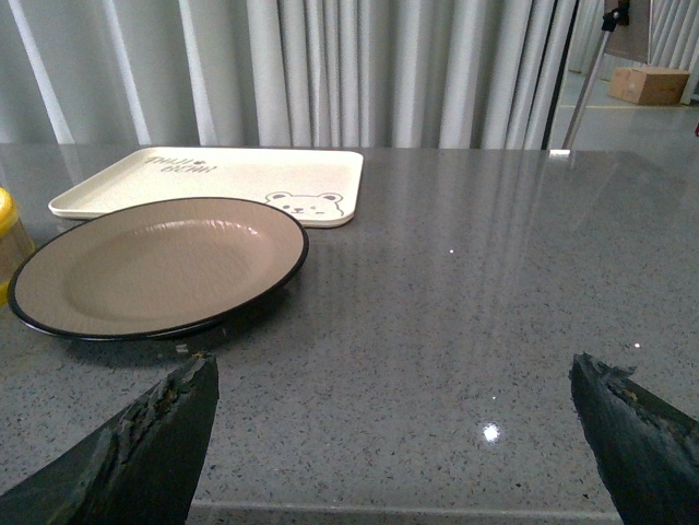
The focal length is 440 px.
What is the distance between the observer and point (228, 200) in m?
0.447

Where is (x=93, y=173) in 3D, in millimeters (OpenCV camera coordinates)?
(-404, -148, 679)

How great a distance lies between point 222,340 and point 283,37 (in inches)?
22.71

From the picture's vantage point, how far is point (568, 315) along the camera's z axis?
1.187ft

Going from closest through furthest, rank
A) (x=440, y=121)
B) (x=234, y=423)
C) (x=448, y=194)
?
(x=234, y=423)
(x=448, y=194)
(x=440, y=121)

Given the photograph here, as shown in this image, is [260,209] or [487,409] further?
[260,209]

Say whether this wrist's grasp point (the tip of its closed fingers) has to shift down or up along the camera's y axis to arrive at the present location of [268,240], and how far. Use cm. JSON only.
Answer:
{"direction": "up", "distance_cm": 4.8}

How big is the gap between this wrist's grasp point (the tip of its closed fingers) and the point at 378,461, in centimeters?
16.8

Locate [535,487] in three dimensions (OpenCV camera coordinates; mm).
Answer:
(99, 117, 230)

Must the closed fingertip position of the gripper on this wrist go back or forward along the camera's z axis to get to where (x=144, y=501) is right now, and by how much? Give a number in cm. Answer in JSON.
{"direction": "back", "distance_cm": 2.9}

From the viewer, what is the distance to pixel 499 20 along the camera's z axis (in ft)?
2.332

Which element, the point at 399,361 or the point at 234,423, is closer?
the point at 234,423

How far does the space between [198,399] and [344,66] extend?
29.01 inches

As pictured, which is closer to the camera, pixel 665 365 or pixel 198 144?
pixel 665 365

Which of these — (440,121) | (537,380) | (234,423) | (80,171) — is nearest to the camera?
(234,423)

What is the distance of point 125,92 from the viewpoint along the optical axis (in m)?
0.792

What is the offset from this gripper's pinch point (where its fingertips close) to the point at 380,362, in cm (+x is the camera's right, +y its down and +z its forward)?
(1.4, 4.6, 21.3)

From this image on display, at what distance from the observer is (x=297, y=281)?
1.339 ft

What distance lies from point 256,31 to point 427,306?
576 mm

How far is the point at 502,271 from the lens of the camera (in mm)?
424

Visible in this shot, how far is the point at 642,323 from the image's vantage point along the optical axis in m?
0.352

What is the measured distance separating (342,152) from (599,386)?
682 millimetres

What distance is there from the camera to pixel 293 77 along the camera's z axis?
2.422 feet

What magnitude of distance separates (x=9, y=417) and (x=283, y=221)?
0.249 meters

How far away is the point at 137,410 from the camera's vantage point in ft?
0.249

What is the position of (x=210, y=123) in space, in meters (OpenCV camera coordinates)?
(-0.250, -0.259, 0.775)

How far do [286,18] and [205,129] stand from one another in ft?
0.786
